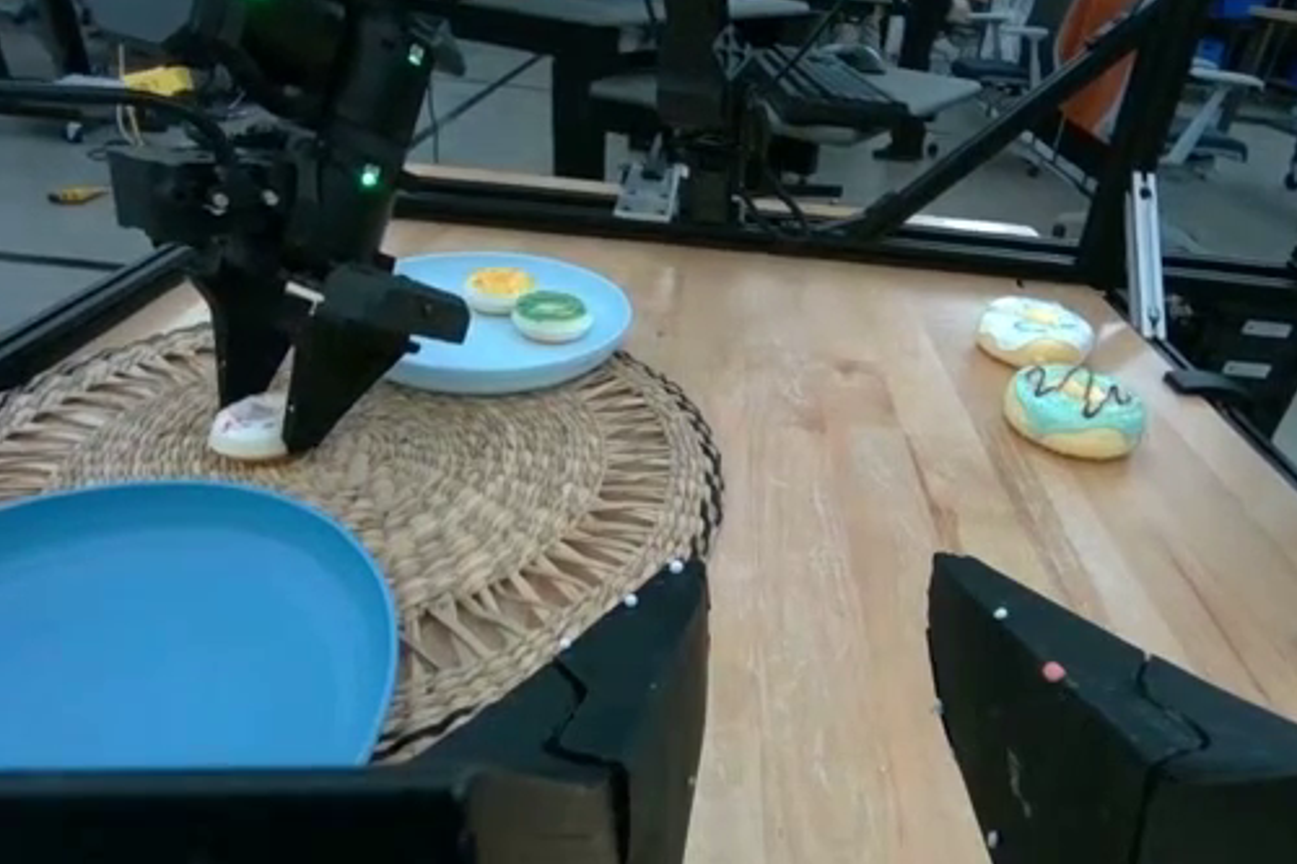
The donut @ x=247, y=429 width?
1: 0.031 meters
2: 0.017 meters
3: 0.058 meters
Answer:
1
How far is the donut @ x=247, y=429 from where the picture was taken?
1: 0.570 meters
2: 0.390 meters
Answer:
2
